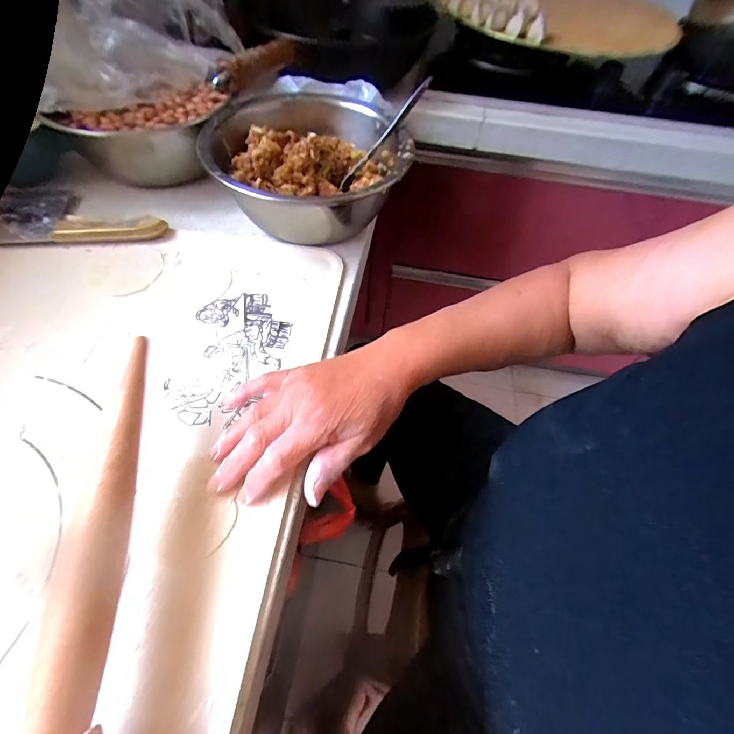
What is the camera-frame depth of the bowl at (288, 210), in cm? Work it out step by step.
Opposite edges: (197, 154), (414, 154)
Real size parallel to the image plane ≈ 24.8 cm
Size in pixels = 414 − 197 = 217 px
Focal length ≈ 370 px
Depth = focal length × real size / size in pixels = 370 × 24.8 / 217 = 42.3 cm
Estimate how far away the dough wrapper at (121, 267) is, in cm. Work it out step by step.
Opposite edges: (88, 275), (163, 268)
Real size parallel to the image plane ≈ 7.7 cm
Size in pixels = √((163 − 88)² + (275 − 268)²) = 75 px
Depth = focal length × real size / size in pixels = 370 × 7.7 / 75 = 38.0 cm
